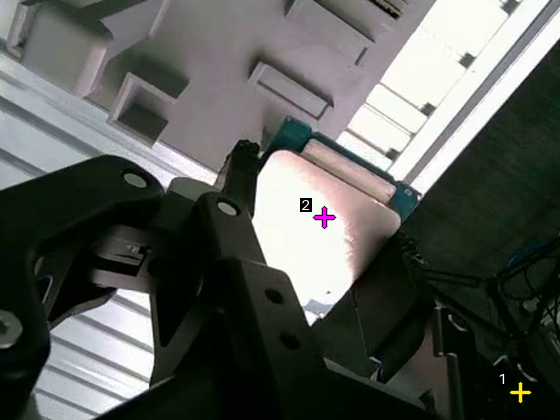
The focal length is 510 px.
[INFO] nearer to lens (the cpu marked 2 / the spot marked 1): the spot marked 1
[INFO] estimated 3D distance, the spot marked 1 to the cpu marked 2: 6.6 cm
